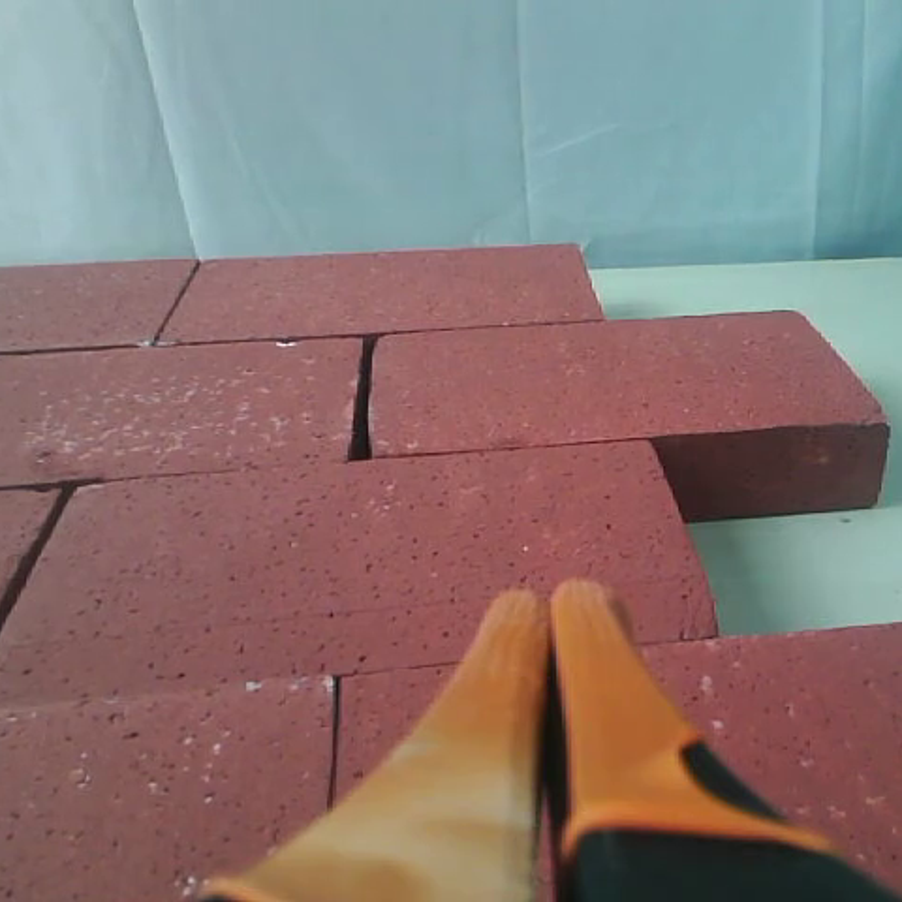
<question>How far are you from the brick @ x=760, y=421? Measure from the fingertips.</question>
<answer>31.1 centimeters</answer>
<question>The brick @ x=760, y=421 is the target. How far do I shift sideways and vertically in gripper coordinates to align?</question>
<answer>right by 9.4 centimeters, then down by 7.8 centimeters</answer>
